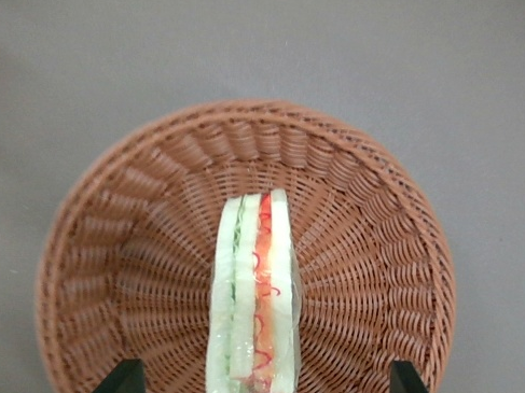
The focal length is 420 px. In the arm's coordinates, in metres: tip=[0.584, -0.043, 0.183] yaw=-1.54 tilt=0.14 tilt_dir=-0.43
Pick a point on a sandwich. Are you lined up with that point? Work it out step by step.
Sandwich: at (252, 303)
Spot straight below the gripper: (271, 320)
Gap right in the picture ≈ -0.011 m
Gap up in the picture ≈ 0.008 m
Picture right, in the arm's axes = (cos(yaw), sin(yaw)) = (cos(-1.54), sin(-1.54)) = (0.031, -1.000)
Picture up, in the arm's axes = (-sin(yaw), cos(yaw)) = (1.000, 0.031)
Move = gap right × picture right + gap up × picture up = -0.011 × (0.031, -1.000) + 0.008 × (1.000, 0.031) = (0.008, 0.011) m
Target = tip + move = (0.584, -0.043) + (0.008, 0.011) = (0.592, -0.032) m
Distance to move = √(0.008² + 0.011²) = 0.014 m
Lined up (within 0.02 m)? 0.014 < 0.02, so yes
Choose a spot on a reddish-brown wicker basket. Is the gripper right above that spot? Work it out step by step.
Reddish-brown wicker basket: at (116, 282)
Spot straight below the gripper: (271, 320)
Gap right in the picture ≈ -0.122 m
Gap up in the picture ≈ 0.009 m
Picture right, in the arm's axes = (cos(yaw), sin(yaw)) = (cos(-1.54), sin(-1.54)) = (0.031, -1.000)
Picture up, in the arm's axes = (-sin(yaw), cos(yaw)) = (1.000, 0.031)
Move = gap right × picture right + gap up × picture up = -0.122 × (0.031, -1.000) + 0.009 × (1.000, 0.031) = (0.005, 0.122) m
Target = tip + move = (0.584, -0.043) + (0.005, 0.122) = (0.589, 0.079) m
Distance to move = √(0.005² + 0.122²) = 0.122 m
Lined up (within 0.02 m)? 0.122 ≥ 0.02, so no
